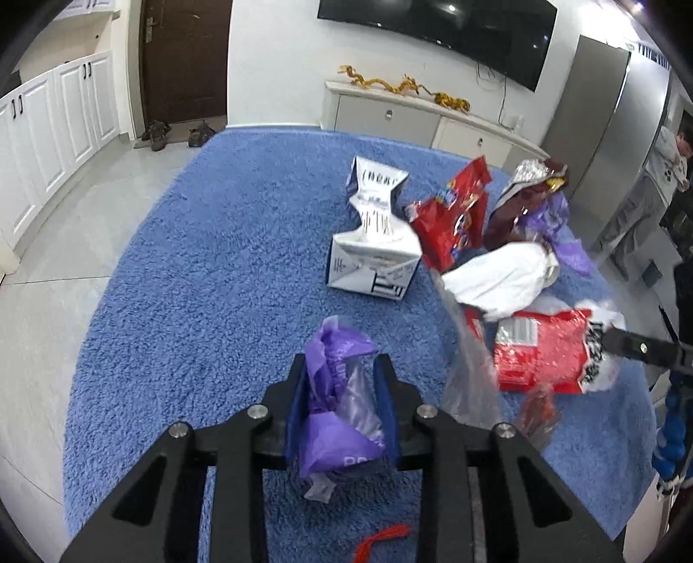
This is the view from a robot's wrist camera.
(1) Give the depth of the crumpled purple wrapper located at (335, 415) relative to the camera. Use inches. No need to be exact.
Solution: about 3 in
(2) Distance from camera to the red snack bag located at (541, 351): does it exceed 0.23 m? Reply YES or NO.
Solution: NO
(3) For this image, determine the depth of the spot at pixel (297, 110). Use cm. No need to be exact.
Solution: about 134 cm
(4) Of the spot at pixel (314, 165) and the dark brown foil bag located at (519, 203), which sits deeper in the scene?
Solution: the spot at pixel (314, 165)
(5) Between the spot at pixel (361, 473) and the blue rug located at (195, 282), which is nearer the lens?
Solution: the spot at pixel (361, 473)
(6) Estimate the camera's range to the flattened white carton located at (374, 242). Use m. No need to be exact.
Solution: about 0.15 m
